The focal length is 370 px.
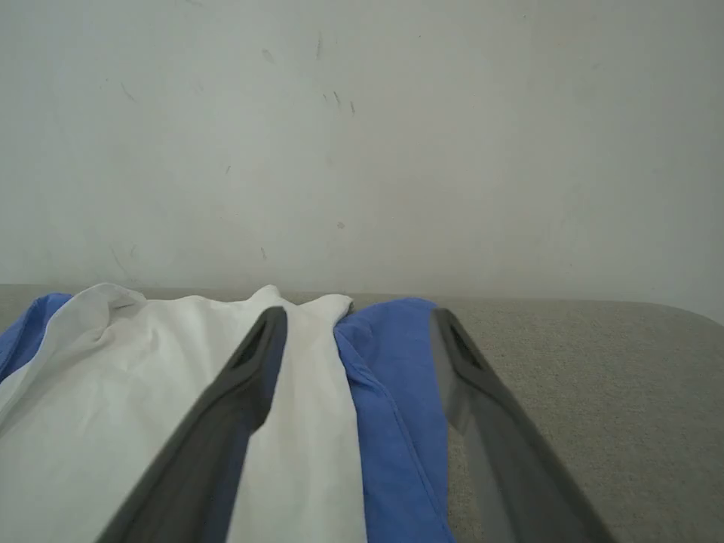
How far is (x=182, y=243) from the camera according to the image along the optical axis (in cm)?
56.2

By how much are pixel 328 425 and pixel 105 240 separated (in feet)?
1.769

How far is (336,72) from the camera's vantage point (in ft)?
1.385

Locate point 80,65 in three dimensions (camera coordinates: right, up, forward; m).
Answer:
(-0.357, 0.261, 0.452)

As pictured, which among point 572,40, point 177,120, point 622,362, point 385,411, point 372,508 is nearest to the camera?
point 372,508

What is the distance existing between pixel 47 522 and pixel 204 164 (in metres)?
0.418

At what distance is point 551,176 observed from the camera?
0.446 m

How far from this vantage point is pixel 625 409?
10.20 inches

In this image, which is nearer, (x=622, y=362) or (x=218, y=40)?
(x=622, y=362)

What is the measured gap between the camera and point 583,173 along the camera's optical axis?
0.438 metres

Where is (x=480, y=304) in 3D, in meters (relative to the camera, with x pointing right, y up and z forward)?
(0.126, -0.035, 0.399)

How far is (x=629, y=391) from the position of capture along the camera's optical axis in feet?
0.899

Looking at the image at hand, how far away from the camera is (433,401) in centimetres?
25.9

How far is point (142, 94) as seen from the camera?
0.460 meters

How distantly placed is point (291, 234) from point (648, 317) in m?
0.437

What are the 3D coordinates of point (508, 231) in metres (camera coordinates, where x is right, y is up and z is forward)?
(0.191, 0.052, 0.486)

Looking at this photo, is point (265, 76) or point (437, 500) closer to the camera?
point (437, 500)

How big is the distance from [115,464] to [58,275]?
56.9 centimetres

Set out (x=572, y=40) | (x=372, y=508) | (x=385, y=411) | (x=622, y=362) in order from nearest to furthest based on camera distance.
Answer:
(x=372, y=508) → (x=385, y=411) → (x=622, y=362) → (x=572, y=40)

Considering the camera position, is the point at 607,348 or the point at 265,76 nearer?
the point at 607,348

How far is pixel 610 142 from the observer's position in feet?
1.373

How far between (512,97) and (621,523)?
0.395m

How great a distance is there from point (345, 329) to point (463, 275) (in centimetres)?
28.5
